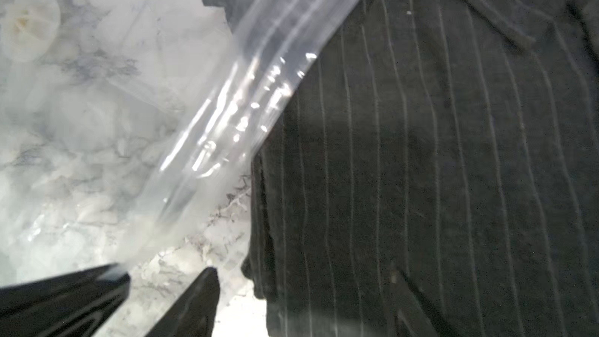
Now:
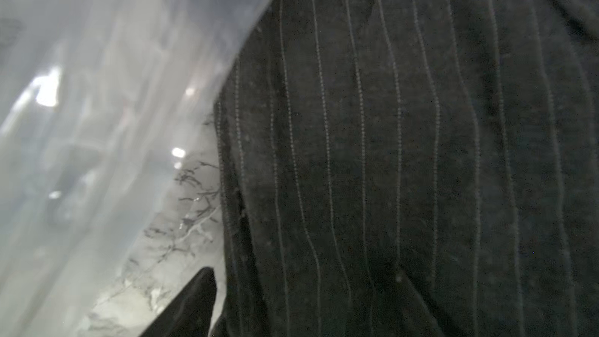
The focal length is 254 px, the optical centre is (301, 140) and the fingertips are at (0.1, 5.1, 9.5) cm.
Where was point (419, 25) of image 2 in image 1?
[391, 46]
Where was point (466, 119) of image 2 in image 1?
[426, 109]
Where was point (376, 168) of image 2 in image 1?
[361, 146]
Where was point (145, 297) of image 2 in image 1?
[198, 251]
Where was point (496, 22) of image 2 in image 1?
[446, 42]
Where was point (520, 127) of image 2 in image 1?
[467, 116]
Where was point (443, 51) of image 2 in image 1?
[409, 63]
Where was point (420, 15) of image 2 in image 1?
[392, 39]
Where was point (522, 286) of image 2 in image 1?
[472, 237]
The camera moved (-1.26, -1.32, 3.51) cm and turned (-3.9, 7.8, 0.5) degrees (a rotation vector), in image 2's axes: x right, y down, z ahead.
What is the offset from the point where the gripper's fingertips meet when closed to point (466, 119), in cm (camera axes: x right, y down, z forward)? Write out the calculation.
Match in image 1: (426, 109)
Lens distortion: small
With the camera's turn undone = (426, 109) rotated by (3.9, -7.8, -0.5) degrees = (386, 93)
Parallax in x = 386 − 466 = -80 px
Pixels from centre = 386 − 301 = 85 px
Depth = (focal length × move right − pixels from centre × move ahead) / parallax = (254 × (-1.26) − 85 × 3.51) / (-80) = (-320.04 − 298.35) / (-80) = -618.39 / (-80) = 7.7 cm
Right of the camera = (x − centre x) × depth / focal length = (466 − 301) × 7.7 / 254 = 5.0 cm
Down from the camera = (y − centre y) × depth / focal length = (119 − 140) × 7.7 / 254 = -0.6 cm
From the fingertips = (right, down, depth) − fingertips = (5.0, -0.6, 7.7) − (0.1, 5.1, 9.5) = (4.9, -5.7, -1.8) cm
Between the fingers? no
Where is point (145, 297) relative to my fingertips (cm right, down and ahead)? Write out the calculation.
Match in image 1: (198, 251)
Lens distortion: small
With the camera's turn undone = (198, 251) rotated by (3.9, -7.8, -0.5) degrees = (160, 239)
Parallax in y = 239 − 297 = -58 px
Pixels from centre = 239 − 140 = 99 px
Depth = (focal length × move down − pixels from centre × move ahead) / parallax = (254 × (-1.32) − 99 × 3.51) / (-58) = (-335.28 − 347.49) / (-58) = -682.77 / (-58) = 11.8 cm
Right of the camera ≈ -7.3 cm
Down from the camera ≈ 6.8 cm
From the fingertips = (right, down, depth) − fingertips = (-7.3, 6.8, 11.8) − (0.1, 5.1, 9.5) = (-7.4, 1.7, 2.3) cm
Between the fingers? no
